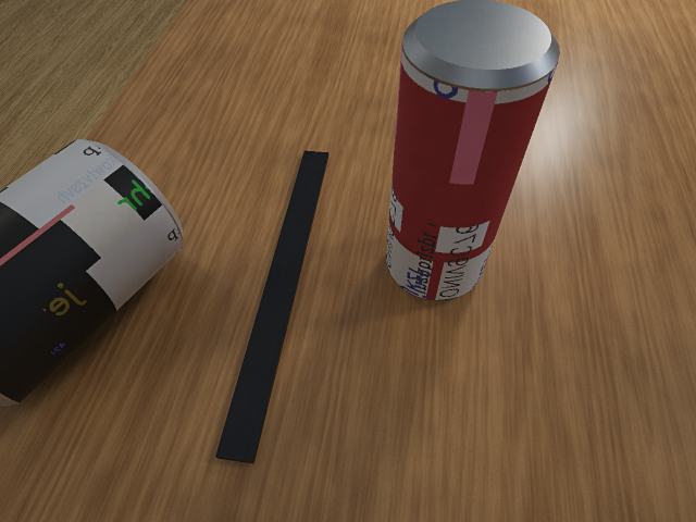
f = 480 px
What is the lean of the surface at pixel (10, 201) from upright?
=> 85°
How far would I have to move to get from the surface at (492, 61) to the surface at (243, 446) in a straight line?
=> 7.1 inches
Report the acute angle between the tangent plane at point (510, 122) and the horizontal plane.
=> 90°
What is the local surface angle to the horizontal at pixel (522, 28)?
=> 0°
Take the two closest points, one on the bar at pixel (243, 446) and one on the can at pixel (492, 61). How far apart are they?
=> 1.8 inches
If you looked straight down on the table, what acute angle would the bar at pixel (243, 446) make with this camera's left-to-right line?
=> 82°
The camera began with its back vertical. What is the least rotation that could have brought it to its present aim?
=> 54°
